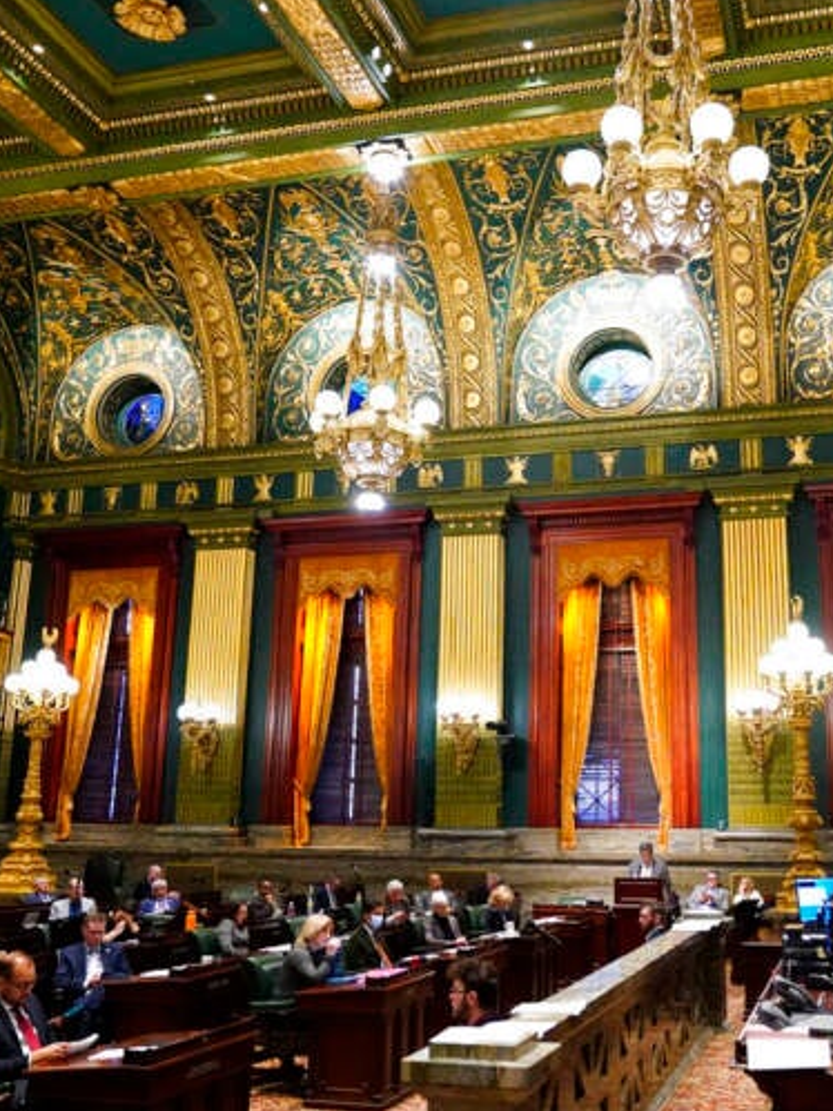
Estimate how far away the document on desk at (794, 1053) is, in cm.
343.0
